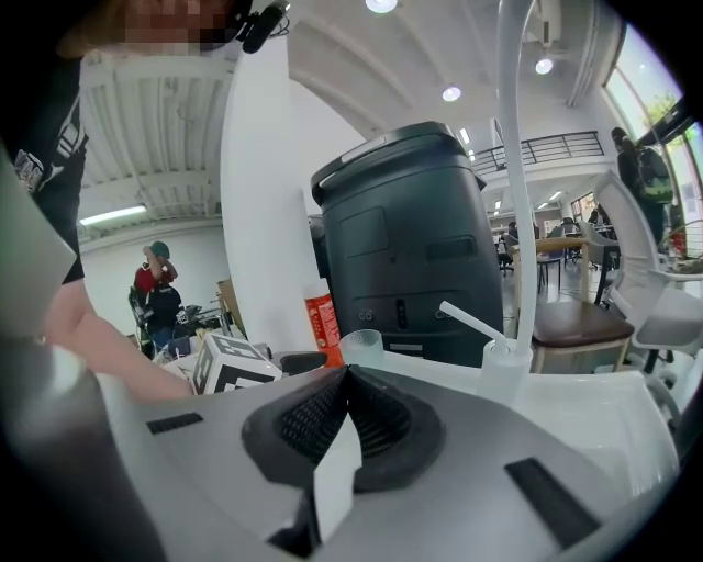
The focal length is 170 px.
**Which is further into the scene, the point at (333, 353) or the point at (371, 302)?**
point at (371, 302)

**Which is further into the scene, the point at (395, 197) or the point at (324, 187)?**
point at (324, 187)

**Which is further into the scene, the point at (200, 238) or the point at (342, 161)?**
point at (200, 238)

**Is the dark grey bin @ (412, 243) less than 9 in out from the lens? (yes/no)**
No.

**Distance from camera to the point at (324, 168): does it exceed 30 in? (yes/no)**
No.

**Measure how far the point at (324, 187) and the dark grey bin @ (412, 243) are from each other. (Unit: inches)**
12.9

**how far between the point at (371, 302) and the point at (333, 353)
(Unit: inches)**
7.9

**Give the 3D distance separating the point at (200, 238) and the point at (342, 161). (Unit: inches)**
151.9

